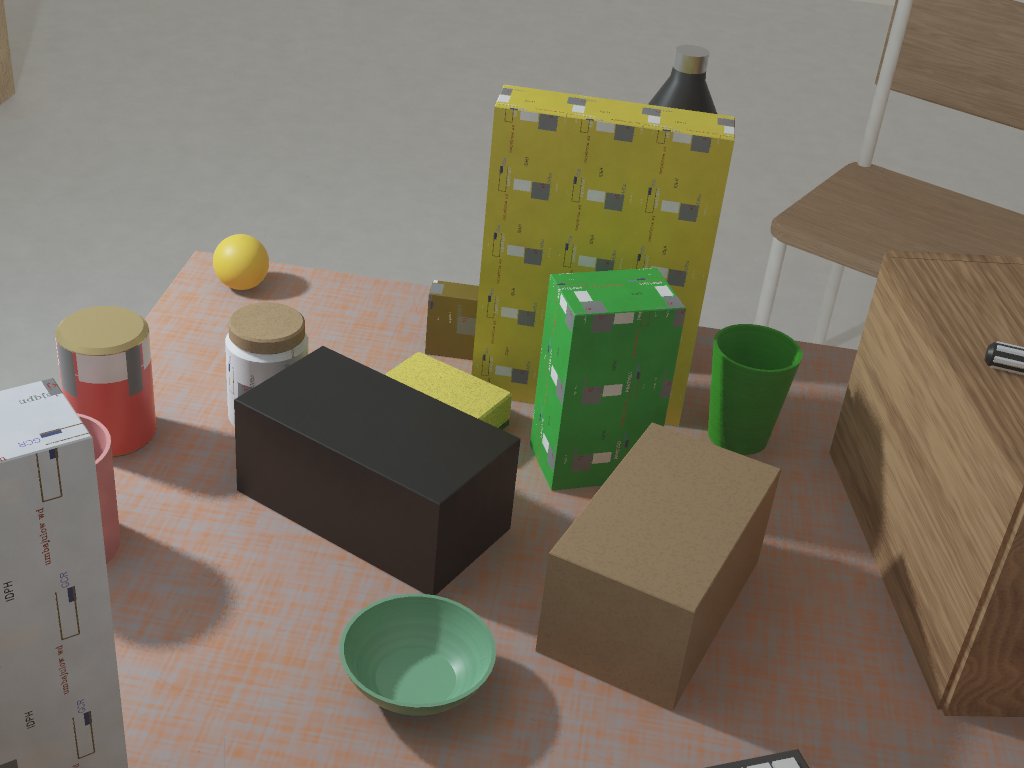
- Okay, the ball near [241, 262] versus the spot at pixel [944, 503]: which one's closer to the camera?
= spot at pixel [944, 503]
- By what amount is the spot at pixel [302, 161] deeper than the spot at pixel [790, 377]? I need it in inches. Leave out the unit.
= 95.4
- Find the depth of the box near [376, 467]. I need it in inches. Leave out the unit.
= 39.2
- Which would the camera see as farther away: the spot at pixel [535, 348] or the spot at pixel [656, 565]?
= spot at pixel [535, 348]
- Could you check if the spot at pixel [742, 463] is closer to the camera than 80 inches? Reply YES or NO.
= YES
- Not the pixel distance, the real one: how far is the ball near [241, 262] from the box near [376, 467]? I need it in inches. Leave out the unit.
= 16.6
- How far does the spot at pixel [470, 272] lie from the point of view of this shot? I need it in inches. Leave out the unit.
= 124.5
